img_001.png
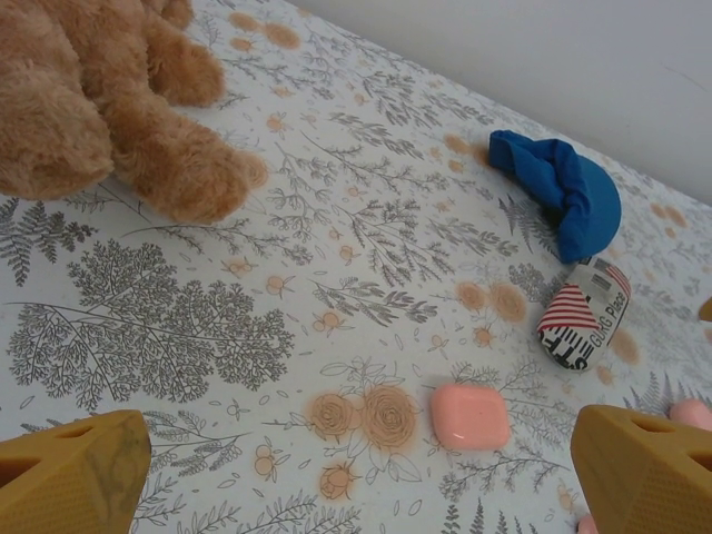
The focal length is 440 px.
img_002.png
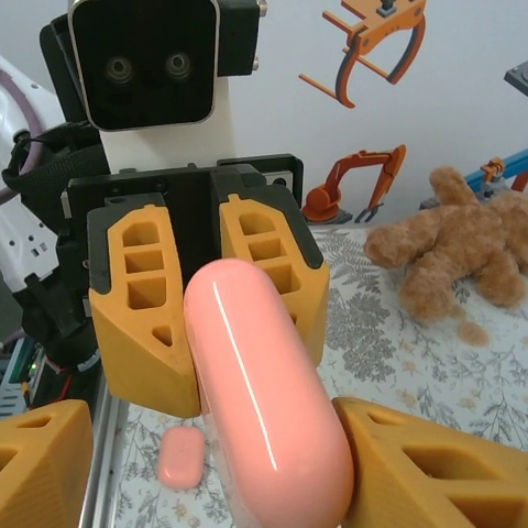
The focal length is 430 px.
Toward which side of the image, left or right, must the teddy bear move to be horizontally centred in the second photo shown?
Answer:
Left.
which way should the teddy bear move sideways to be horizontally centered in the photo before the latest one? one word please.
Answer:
Right.
